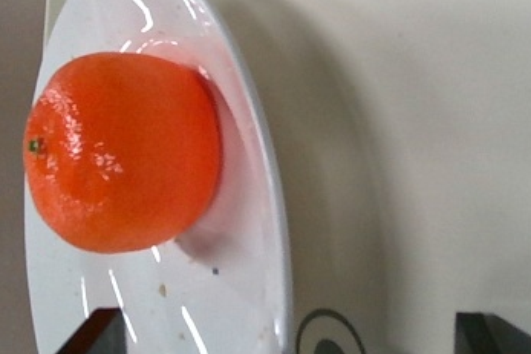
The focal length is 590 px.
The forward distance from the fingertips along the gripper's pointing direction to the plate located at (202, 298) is 61 mm.
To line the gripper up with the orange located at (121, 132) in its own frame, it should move 55 mm left and 51 mm up.
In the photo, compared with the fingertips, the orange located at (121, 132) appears higher.
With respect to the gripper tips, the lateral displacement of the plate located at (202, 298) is 39 mm left.
